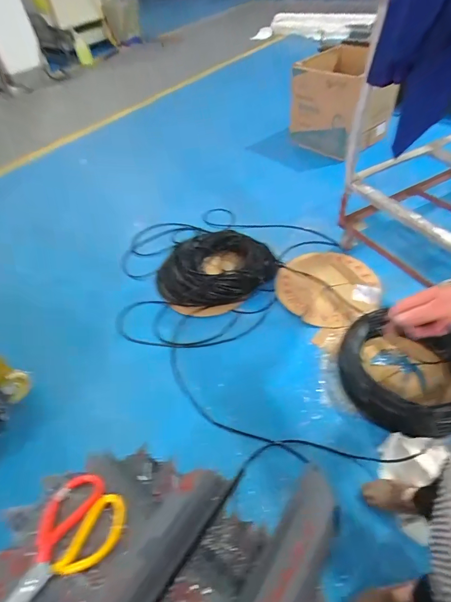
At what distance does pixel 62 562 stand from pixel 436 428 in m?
1.07

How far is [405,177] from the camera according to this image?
67.82 inches

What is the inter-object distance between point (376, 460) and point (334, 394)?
9.85 inches

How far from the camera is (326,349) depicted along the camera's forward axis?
4.492 feet

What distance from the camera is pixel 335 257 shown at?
5.585ft

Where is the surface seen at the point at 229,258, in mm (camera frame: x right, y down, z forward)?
(22, -220, 1739)

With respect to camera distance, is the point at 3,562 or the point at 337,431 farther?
the point at 337,431

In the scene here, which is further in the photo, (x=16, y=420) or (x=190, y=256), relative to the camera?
(x=190, y=256)

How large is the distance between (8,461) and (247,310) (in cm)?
104.2

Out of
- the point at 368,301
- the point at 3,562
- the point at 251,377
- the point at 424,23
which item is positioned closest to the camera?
the point at 3,562

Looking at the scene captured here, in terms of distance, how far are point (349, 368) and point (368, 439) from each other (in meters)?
0.24

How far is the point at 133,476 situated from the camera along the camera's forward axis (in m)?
0.57

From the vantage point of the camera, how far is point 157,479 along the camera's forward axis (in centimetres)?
57.8

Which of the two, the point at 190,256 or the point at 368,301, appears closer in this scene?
the point at 368,301

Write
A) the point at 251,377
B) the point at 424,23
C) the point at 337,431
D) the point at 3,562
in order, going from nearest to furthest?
the point at 3,562, the point at 424,23, the point at 337,431, the point at 251,377

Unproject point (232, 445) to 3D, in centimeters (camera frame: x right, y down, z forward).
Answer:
(2.5, 49.6, 116.1)

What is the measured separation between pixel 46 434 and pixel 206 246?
1077 mm

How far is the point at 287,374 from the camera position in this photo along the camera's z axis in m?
1.33

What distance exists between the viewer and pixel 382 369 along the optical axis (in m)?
1.28

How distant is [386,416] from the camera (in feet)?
3.59

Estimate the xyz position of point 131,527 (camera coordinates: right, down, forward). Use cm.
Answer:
(-13.1, 31.5, 47.0)

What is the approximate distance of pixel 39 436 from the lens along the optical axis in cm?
118.9

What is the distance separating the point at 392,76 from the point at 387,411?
1070 mm
